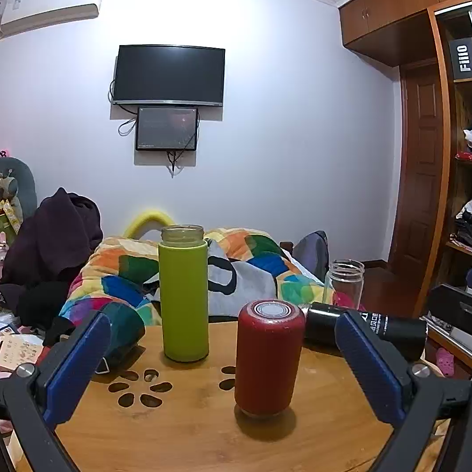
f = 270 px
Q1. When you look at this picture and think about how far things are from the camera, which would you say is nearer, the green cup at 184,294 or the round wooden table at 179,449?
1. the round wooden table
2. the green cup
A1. 1

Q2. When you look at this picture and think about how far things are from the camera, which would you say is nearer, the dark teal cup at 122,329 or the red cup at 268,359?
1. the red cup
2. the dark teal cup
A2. 1

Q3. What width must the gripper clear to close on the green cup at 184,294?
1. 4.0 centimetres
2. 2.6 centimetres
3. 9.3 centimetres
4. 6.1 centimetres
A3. 4

